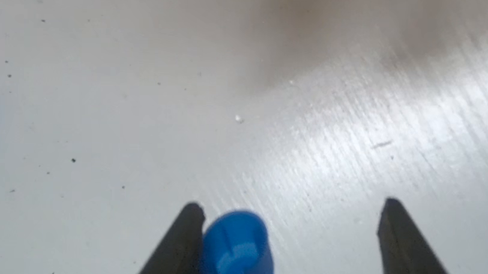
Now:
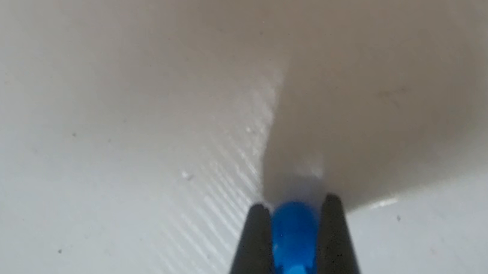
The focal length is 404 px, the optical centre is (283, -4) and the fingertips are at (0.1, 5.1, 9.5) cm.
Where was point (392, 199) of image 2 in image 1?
[386, 145]
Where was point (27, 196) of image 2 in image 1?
[108, 136]
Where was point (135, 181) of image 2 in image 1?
[198, 123]
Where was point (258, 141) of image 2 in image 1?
[297, 91]
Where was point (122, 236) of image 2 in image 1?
[179, 171]
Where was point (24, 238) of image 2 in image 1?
[97, 174]
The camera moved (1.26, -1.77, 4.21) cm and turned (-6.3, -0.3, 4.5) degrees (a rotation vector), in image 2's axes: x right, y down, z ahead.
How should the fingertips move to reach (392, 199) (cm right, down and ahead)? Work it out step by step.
Same point in image 1: (386, 145)
Lens distortion: small
Without the rotation = (386, 145) rotated by (6.3, 0.3, -4.5) degrees = (394, 88)
Parallax in y = 88 - 199 = -111 px
Pixels from centre = 88 - (-4) = 92 px
Depth = (focal length * move down - pixels from centre * move ahead) / parallax = (404 * (-1.77) - 92 * 4.21) / (-111) = (-715.08 - 387.32) / (-111) = -1102.4 / (-111) = 9.9 cm
Right of the camera ~ 2.7 cm
Down from the camera ~ 4.7 cm
From the fingertips = (right, down, depth) - fingertips = (2.7, 4.7, 9.9) - (0.1, 5.1, 9.5) = (2.6, -0.4, 0.4) cm
Would closing now pinch that exact spot? maybe
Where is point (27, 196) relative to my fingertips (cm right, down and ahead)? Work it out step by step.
Same point in image 1: (108, 136)
Lens distortion: small
Without the rotation = (108, 136) rotated by (6.3, 0.3, -4.5) degrees = (126, 100)
Parallax in x = 126 - 27 = 99 px
Pixels from centre = 126 - 283 = -157 px
Depth = (focal length * move right - pixels from centre * move ahead) / parallax = (404 * 1.26 - (-157) * 4.21) / 99 = (509.04 - (-660.97)) / 99 = 1170.01 / 99 = 11.8 cm
Right of the camera ~ -7.5 cm
Down from the camera ~ 5.5 cm
From the fingertips = (right, down, depth) - fingertips = (-7.5, 5.5, 11.8) - (0.1, 5.1, 9.5) = (-7.6, 0.4, 2.3) cm
Would closing now pinch that exact spot? no
